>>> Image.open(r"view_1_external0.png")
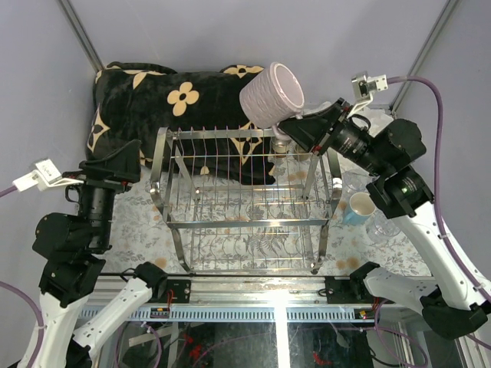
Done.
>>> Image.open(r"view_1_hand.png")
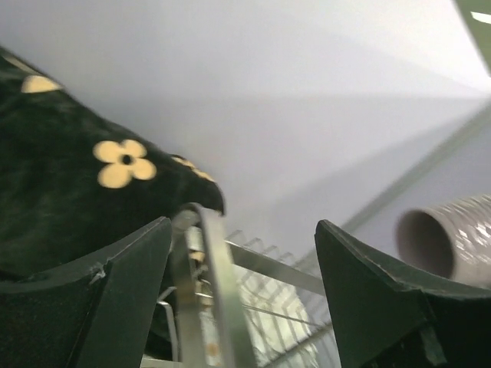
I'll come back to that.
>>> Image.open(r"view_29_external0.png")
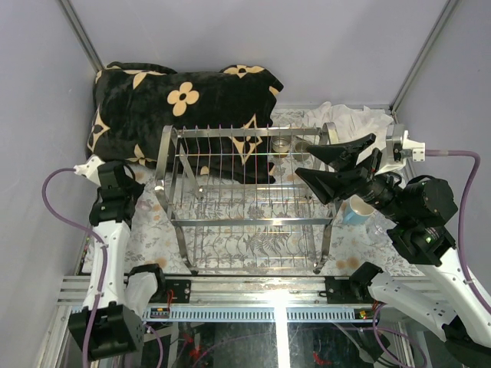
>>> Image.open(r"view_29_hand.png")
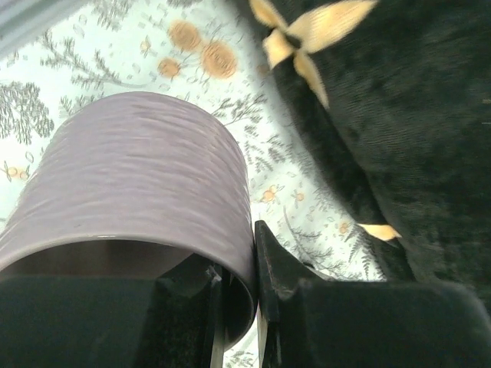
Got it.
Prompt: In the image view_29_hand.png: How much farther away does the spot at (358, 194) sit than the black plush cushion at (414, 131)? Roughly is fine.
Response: about 10 centimeters

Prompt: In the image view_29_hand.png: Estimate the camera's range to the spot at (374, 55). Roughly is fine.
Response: about 21 centimeters

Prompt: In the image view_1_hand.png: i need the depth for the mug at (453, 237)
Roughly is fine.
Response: about 28 centimeters

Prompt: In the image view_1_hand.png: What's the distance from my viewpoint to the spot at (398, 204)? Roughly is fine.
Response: about 103 centimeters

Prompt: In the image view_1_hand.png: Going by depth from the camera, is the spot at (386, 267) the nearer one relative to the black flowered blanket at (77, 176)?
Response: yes

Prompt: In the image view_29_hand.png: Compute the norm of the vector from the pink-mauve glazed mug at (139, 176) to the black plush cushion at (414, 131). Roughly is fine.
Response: about 21 centimeters

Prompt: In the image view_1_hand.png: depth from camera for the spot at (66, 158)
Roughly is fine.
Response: about 43 centimeters

